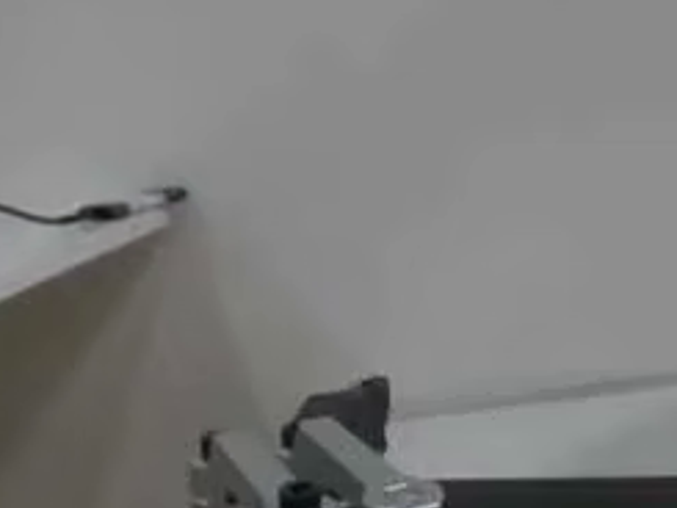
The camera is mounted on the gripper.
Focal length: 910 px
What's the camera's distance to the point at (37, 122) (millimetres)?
820 mm from the camera.
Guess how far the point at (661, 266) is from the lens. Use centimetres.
I'd say 69 cm.
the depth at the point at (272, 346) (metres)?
It's about 0.80 m away.
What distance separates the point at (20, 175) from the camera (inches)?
I'd say 33 in.
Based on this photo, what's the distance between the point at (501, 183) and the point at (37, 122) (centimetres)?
Approximately 40 cm.
